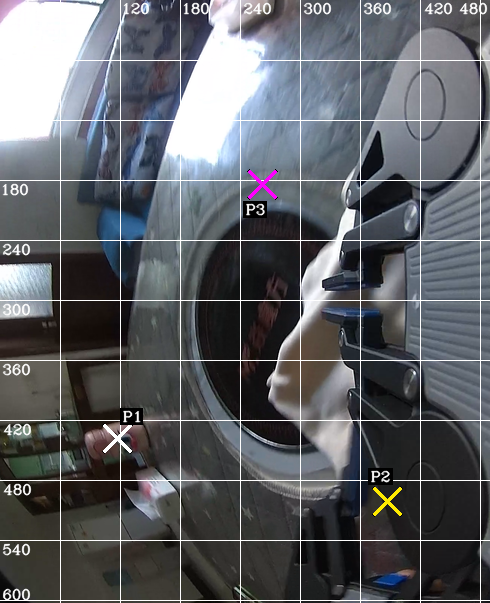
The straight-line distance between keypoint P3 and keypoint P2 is 25.2 cm.
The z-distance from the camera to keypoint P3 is 24.5 cm.
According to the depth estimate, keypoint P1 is 51.9 cm from the camera.
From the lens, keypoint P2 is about 5.4 cm away.
